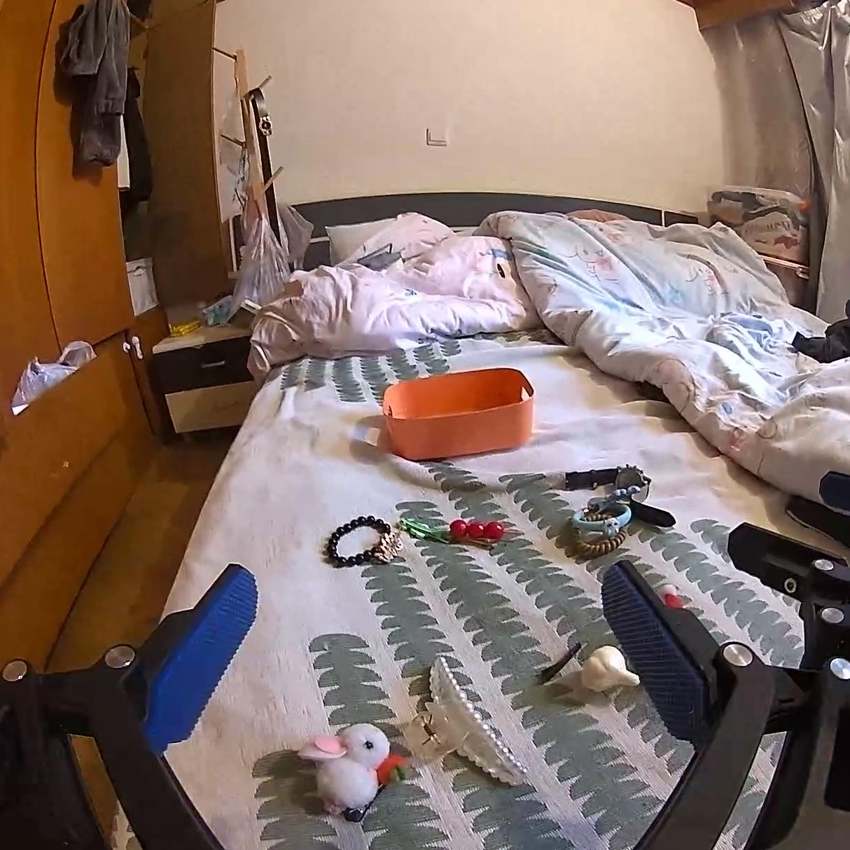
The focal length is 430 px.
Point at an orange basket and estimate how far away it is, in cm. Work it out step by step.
Location: (498, 419)
Edge pixels: (386, 423), (532, 404)
Size in the image = sqrt((532 - 386)**2 + (423 - 404)**2) = 147 px
Real size ~ 18.5 cm
Depth = focal length * real size / size in the image = 430 * 18.5 / 147 = 54.1 cm
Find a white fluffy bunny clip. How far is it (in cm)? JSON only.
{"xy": [350, 757], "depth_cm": 19.7}
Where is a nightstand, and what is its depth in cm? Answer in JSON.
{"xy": [206, 384], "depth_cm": 145.9}
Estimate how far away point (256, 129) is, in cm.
105.5
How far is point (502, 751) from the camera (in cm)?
21.2
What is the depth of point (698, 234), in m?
1.394
